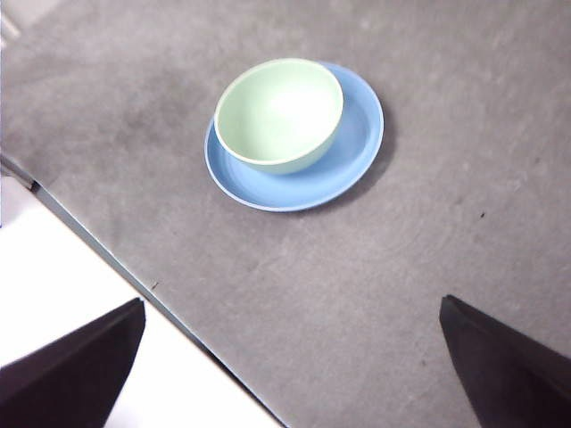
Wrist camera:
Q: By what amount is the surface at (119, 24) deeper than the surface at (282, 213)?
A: approximately 210 mm
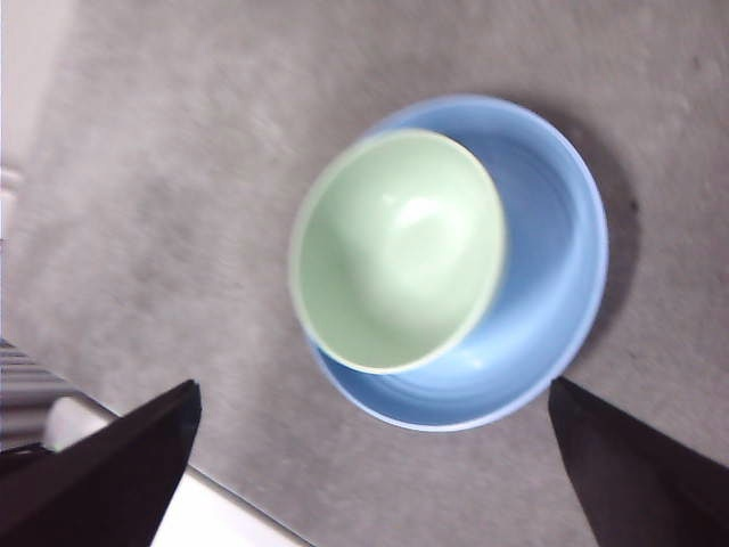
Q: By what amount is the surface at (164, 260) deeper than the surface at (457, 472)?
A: approximately 186 mm
